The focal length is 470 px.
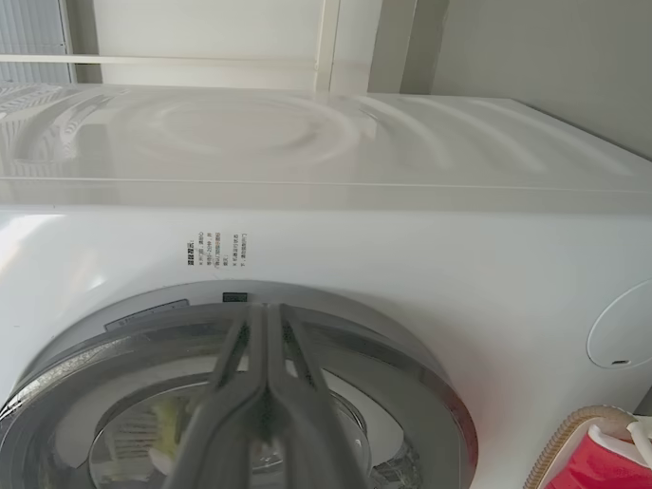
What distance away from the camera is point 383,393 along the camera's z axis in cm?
37.7

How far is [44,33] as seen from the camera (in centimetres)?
91.4

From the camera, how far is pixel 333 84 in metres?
1.073

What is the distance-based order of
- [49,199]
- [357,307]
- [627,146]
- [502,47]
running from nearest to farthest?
[49,199], [357,307], [627,146], [502,47]

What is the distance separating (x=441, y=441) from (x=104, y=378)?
0.286 meters

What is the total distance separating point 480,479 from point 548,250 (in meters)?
0.294

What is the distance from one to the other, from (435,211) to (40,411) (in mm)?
343

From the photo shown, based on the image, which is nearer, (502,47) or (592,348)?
(592,348)

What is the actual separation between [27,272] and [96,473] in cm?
23.4

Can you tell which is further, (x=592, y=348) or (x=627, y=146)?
(x=627, y=146)

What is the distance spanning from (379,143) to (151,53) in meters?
0.744

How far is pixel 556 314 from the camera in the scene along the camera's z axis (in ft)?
1.359

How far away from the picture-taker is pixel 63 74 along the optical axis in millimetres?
960

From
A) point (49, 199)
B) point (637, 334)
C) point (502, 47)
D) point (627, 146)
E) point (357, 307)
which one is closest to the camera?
point (49, 199)

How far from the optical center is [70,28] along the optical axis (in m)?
0.928

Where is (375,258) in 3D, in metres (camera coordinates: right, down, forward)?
(0.038, 0.012, 0.360)

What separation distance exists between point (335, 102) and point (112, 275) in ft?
1.283

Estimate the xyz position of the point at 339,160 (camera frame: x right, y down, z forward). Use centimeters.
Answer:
(1.3, -7.4, 42.3)

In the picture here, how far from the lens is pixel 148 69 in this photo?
998 millimetres

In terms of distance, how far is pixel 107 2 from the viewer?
0.921 m

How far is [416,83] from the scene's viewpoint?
3.127ft

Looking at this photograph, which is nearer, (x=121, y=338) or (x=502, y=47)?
(x=121, y=338)

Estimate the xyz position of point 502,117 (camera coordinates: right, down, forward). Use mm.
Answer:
(221, -159, 616)
